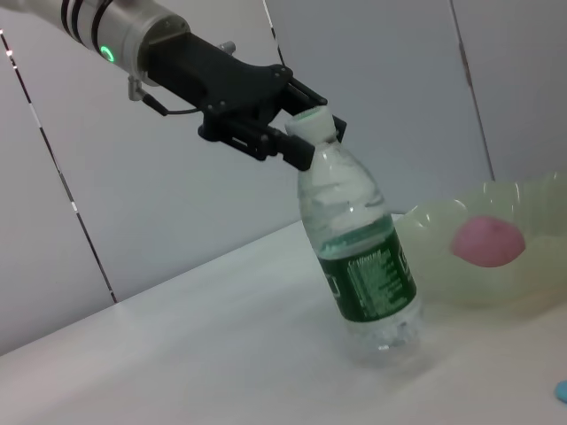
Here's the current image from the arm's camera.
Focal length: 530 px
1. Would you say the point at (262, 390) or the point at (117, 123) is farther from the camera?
the point at (117, 123)
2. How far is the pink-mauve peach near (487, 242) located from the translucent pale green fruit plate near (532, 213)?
3.7in
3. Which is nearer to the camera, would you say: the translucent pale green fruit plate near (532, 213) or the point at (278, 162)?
the translucent pale green fruit plate near (532, 213)
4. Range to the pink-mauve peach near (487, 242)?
19.2in
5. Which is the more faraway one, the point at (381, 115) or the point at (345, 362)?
the point at (381, 115)
